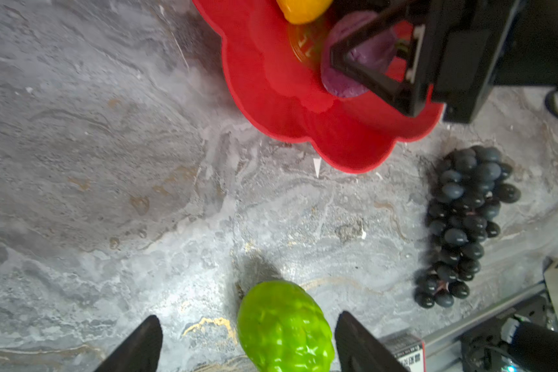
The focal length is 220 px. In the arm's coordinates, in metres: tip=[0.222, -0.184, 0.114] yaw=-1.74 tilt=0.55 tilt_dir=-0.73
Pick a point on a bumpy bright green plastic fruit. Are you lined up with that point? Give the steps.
Bumpy bright green plastic fruit: pixel (283, 328)
Going straight down, the gripper lands at: (209, 260)
Error right in the image ≈ 0.042 m
Error up in the image ≈ -0.033 m
Image right, in the arm's axes = (cos(yaw), sin(yaw)) = (cos(-1.74), sin(-1.74)) = (-0.168, -0.986)
Image up, in the arm's axes = (-sin(yaw), cos(yaw)) = (0.986, -0.168)
Move = error right × image right + error up × image up = 0.042 × (-0.168, -0.986) + (-0.033) × (0.986, -0.168) = (-0.040, -0.036) m
New position = tip + move = (0.222, -0.184) + (-0.040, -0.036) = (0.182, -0.220) m
Length of the move = √((-0.040)² + (-0.036)²) = 0.054 m
Lined up (within 0.02 m)? 0.054 ≥ 0.02, so no
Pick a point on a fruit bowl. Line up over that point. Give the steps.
Fruit bowl: pixel (352, 129)
Going straight down, the gripper lands at: (209, 260)
Error right in the image ≈ 0.135 m
Error up in the image ≈ 0.113 m
Image right, in the arm's axes = (cos(yaw), sin(yaw)) = (cos(-1.74), sin(-1.74)) = (-0.168, -0.986)
Image up, in the arm's axes = (-sin(yaw), cos(yaw)) = (0.986, -0.168)
Move = error right × image right + error up × image up = 0.135 × (-0.168, -0.986) + 0.113 × (0.986, -0.168) = (0.089, -0.152) m
New position = tip + move = (0.222, -0.184) + (0.089, -0.152) = (0.311, -0.336) m
Length of the move = √(0.089² + (-0.152)²) = 0.176 m
Already lined up (within 0.02 m)? 0.176 ≥ 0.02, so no
